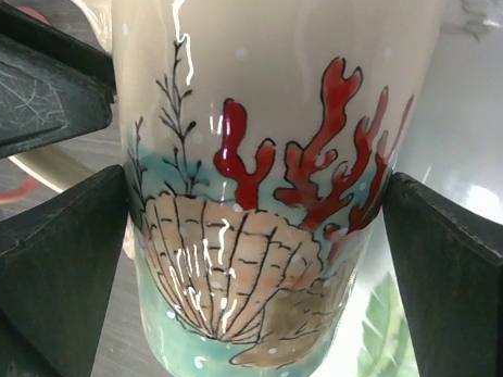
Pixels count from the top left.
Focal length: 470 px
In this image, how far are the gripper's fingertips from the mug, in centimetres? No need to be exact.
~7 centimetres.
